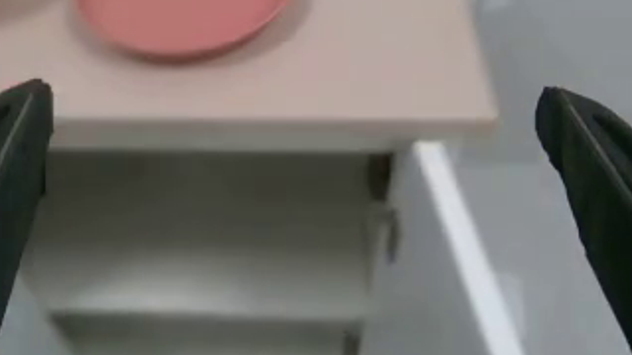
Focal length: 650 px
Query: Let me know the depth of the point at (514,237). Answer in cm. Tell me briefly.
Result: The camera is separated from the point at (514,237) by 125.6 cm.
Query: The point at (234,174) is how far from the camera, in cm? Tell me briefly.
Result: The point at (234,174) appears at a camera distance of 83.8 cm.
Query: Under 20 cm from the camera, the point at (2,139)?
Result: Yes.
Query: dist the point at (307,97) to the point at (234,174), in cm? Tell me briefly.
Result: The point at (307,97) and the point at (234,174) sit about 42.1 cm from each other.
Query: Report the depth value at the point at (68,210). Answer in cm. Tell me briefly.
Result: The depth of the point at (68,210) is 80.7 cm.
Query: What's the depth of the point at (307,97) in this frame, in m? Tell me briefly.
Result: The range from the camera to the point at (307,97) is 0.433 m.
